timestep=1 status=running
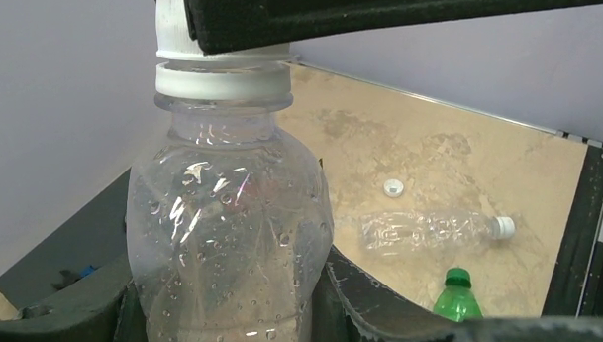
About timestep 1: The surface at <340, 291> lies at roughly 0.086 m from the camera.
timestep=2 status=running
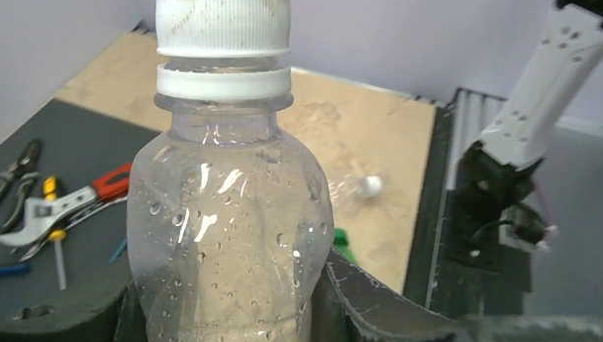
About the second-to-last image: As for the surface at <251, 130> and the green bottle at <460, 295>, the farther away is the green bottle at <460, 295>.
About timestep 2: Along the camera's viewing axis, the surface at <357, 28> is 0.833 m out.
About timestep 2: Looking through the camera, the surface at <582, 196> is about 0.715 m away.
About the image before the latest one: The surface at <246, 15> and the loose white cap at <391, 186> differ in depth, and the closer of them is the surface at <246, 15>.
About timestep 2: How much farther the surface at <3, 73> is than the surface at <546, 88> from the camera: 0.191 m.
